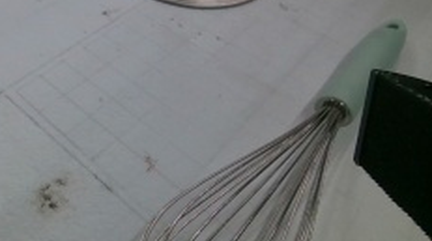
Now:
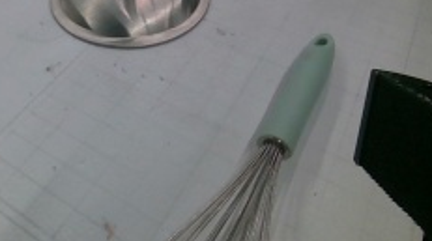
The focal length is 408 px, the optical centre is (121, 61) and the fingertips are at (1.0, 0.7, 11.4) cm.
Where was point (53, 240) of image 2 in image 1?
[92, 162]
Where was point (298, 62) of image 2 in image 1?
[364, 43]
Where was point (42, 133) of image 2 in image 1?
[92, 67]
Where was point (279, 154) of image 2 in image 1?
[338, 118]
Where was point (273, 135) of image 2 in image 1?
[336, 98]
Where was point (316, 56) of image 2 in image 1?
[386, 39]
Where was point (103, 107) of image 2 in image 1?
[157, 54]
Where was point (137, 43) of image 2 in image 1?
[196, 4]
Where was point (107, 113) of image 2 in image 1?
[160, 60]
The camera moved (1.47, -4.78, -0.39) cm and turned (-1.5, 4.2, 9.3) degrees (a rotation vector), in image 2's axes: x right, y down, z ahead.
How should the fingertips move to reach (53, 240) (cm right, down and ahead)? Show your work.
Same point in image 1: (92, 162)
Lens distortion: small
Corrected for the turn = (92, 162) rotated by (1.5, -4.2, -9.3) degrees = (78, 157)
Shift in y = 157 - 240 = -83 px
Pixels from centre = 157 - 61 = 96 px
Depth = (focal length * move down - pixels from centre * move ahead) / shift = (408 * (-4.78) - 96 * (-0.39)) / (-83) = (-1950.24 - (-37.44)) / (-83) = -1912.8 / (-83) = 23.0 cm
Right of the camera = (x - centre x) * depth / focal length = (53 - 121) * 23.0 / 408 = -3.8 cm
Down from the camera = (y - centre y) * depth / focal length = (240 - 61) * 23.0 / 408 = 10.1 cm
From the fingertips = (right, down, depth) - fingertips = (-3.8, 10.1, 23.0) - (1.0, 0.7, 11.4) = (-4.8, 9.4, 11.6) cm
If I closed now, would that point be between the fingertips? no
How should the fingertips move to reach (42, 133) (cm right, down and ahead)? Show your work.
Same point in image 1: (92, 67)
Lens distortion: small
Corrected for the turn = (92, 67) rotated by (1.5, -4.2, -9.3) degrees = (62, 63)
Shift in y = 63 - 133 = -70 px
Pixels from centre = 63 - 61 = 2 px
Depth = (focal length * move down - pixels from centre * move ahead) / shift = (408 * (-4.78) - 2 * (-0.39)) / (-70) = (-1950.24 - (-0.78)) / (-70) = -1949.46 / (-70) = 27.8 cm
Right of the camera = (x - centre x) * depth / focal length = (42 - 121) * 27.8 / 408 = -5.4 cm
Down from the camera = (y - centre y) * depth / focal length = (133 - 61) * 27.8 / 408 = 4.9 cm
From the fingertips = (right, down, depth) - fingertips = (-5.4, 4.9, 27.8) - (1.0, 0.7, 11.4) = (-6.4, 4.2, 16.4) cm
If I closed now, would that point be between the fingertips? no
